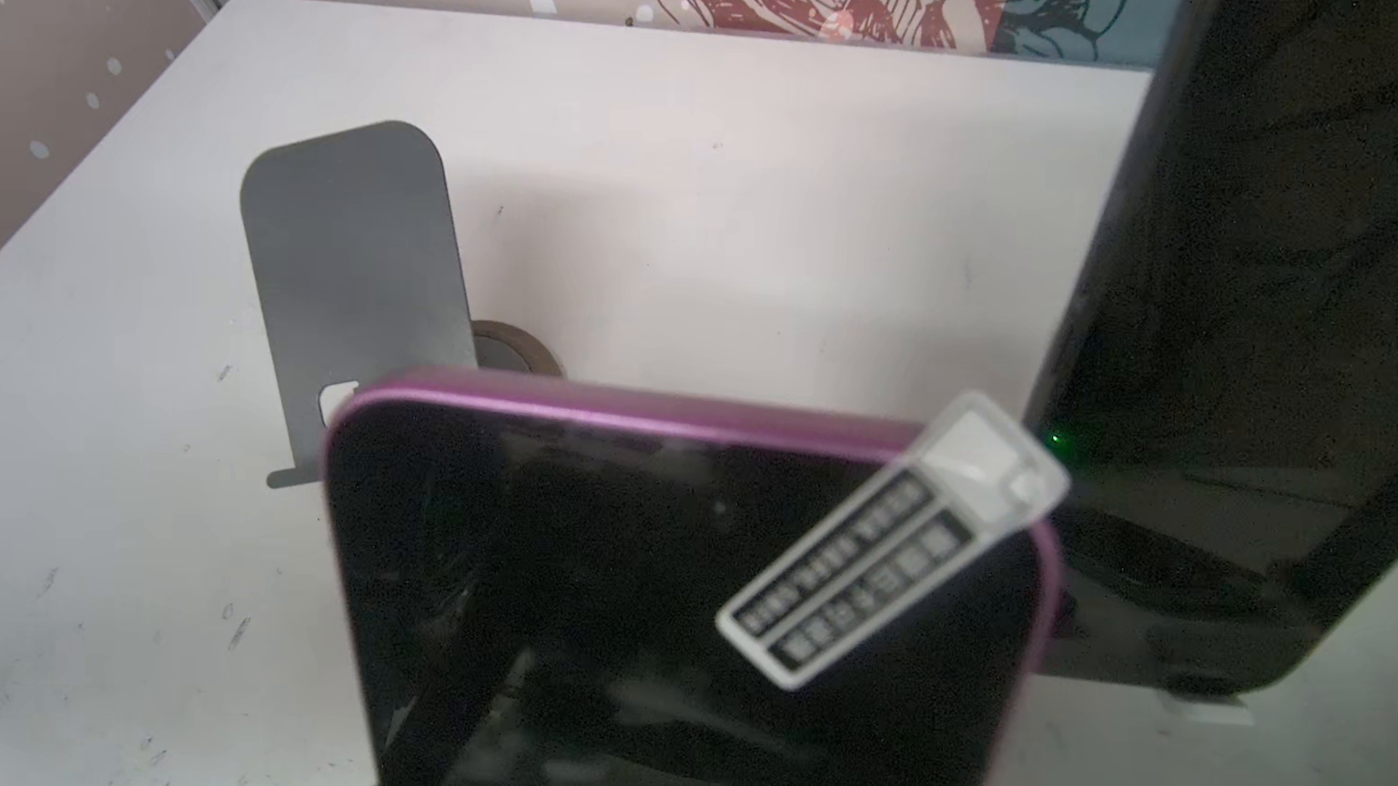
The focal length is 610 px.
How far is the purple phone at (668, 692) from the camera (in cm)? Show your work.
Physical span ~ 7.1 cm
Edge pixels: (364, 692), (1012, 692)
Span in the image = 1012 - 364 = 648 px
Distance from the camera = focal length * physical span / span in the image = 610 * 7.1 / 648 = 6.7 cm
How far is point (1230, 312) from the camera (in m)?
0.099
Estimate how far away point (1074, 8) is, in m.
0.317
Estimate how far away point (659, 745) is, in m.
0.068
